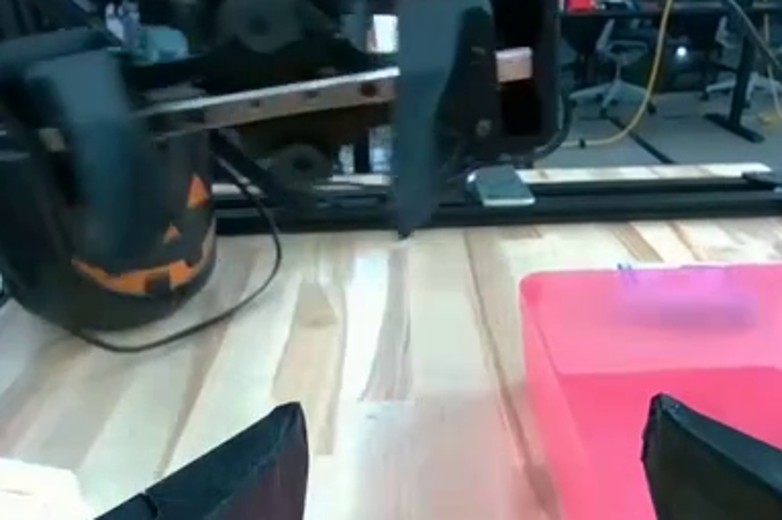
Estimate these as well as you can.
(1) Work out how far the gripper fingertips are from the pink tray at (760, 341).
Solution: About 14.1 inches from the pink tray at (760, 341).
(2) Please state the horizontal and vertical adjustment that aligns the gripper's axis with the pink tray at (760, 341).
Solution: Move the gripper 7.7 inches right and 3.8 inches down.
